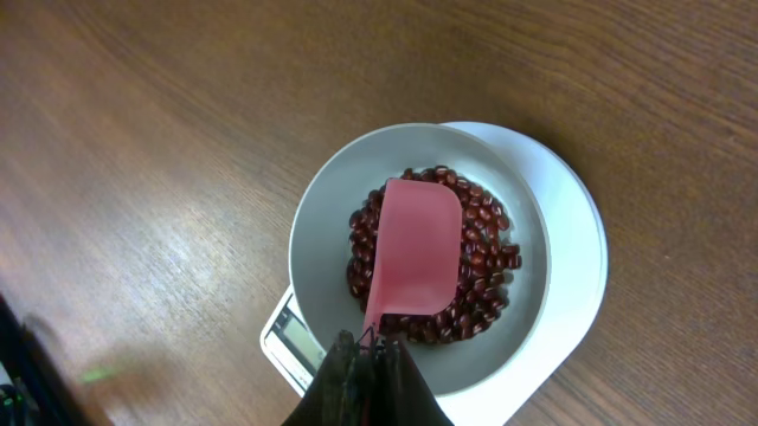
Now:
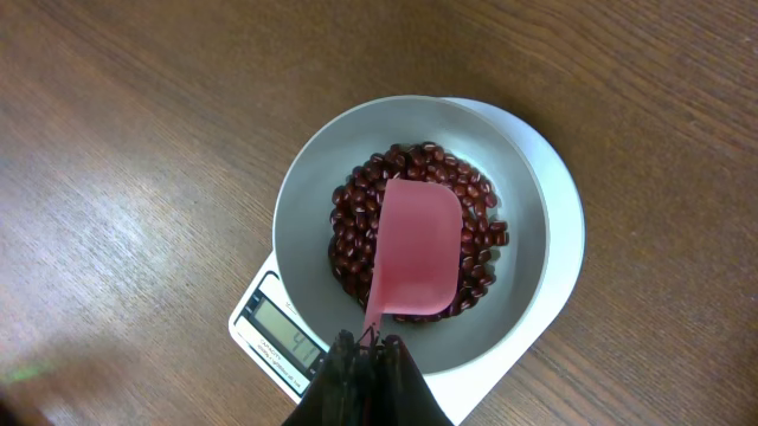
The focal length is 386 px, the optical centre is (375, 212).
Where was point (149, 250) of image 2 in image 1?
[195, 267]
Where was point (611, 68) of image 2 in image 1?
[637, 84]
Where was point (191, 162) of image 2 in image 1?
[232, 187]
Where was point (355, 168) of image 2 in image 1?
[371, 192]
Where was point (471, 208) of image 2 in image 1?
[483, 231]
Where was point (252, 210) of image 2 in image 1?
[285, 230]
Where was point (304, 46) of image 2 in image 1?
[333, 77]
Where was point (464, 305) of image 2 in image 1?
[477, 329]
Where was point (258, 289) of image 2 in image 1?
[286, 306]
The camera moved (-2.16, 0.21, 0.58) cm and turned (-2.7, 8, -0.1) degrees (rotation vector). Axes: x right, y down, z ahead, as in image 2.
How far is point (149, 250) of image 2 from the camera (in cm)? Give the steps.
Match in image 1: (195, 267)
Lens distortion: small
With the camera's turn undone = (195, 267) rotated by (2.7, -8, 0.1) degrees = (126, 252)
Parallax in x = 126 - 149 = -23 px
Pixels from centre = 126 - 375 = -249 px
Depth = (focal length · move right - pixels from centre · move ahead) / parallax = (386 · (-2.16) - (-249) · 0.58) / (-23) = (-833.76 - (-144.42)) / (-23) = -689.34 / (-23) = 30.0 cm
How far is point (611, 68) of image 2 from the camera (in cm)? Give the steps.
Match in image 1: (637, 84)
Lens distortion: small
With the camera's turn undone = (637, 84) rotated by (2.7, -8, 0.1) degrees = (568, 75)
Parallax in x = 568 - 611 = -43 px
Pixels from centre = 568 - 375 = 193 px
Depth = (focal length · move right - pixels from centre · move ahead) / parallax = (386 · (-2.16) - 193 · 0.58) / (-43) = (-833.76 - 111.94) / (-43) = -945.7 / (-43) = 22.0 cm
